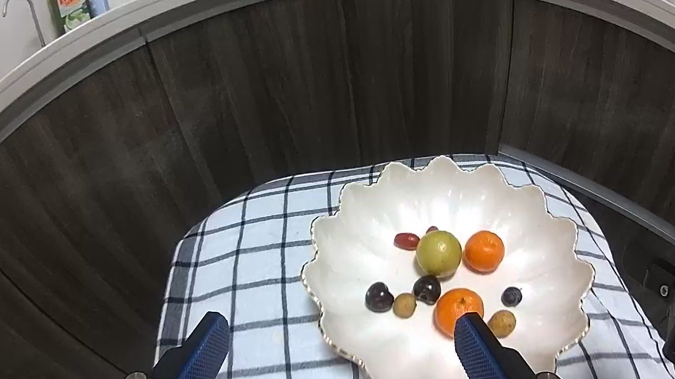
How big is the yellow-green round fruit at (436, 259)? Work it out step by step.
Actual size: about 4.5 cm
Endpoints: (433, 275), (444, 231)
Size in pixels = sqrt((444 - 433)^2 + (275 - 231)^2) = 45 px
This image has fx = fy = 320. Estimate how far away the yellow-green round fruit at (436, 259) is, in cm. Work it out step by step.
Distance from the camera = focal length * actual size / size in pixels = 320 * 4.5 / 45 = 32.0 cm
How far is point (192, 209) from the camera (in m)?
0.548
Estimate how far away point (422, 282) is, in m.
0.300
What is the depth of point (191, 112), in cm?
46.5
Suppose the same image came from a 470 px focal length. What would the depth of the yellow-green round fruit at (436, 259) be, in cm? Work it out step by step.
Distance from the camera = focal length * actual size / size in pixels = 470 * 4.5 / 45 = 47.0 cm
